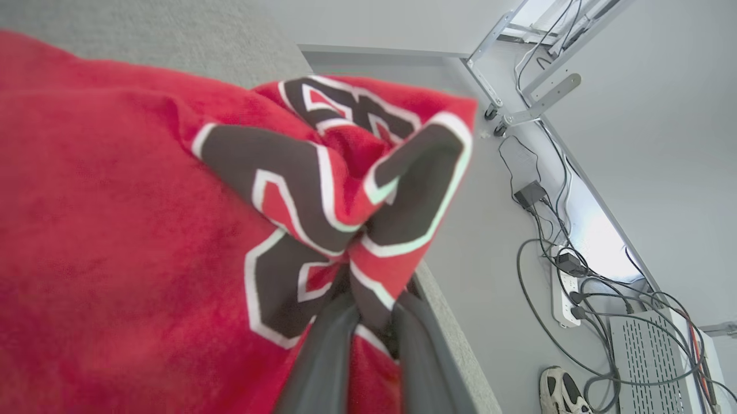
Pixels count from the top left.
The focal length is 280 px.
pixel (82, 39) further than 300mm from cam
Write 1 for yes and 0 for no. 0
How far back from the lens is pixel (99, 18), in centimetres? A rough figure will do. Pixel (99, 18) has a depth from the camera of 18cm.
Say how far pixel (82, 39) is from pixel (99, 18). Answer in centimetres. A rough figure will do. The 3D distance between pixel (82, 39) and pixel (99, 18) comes to 3cm.
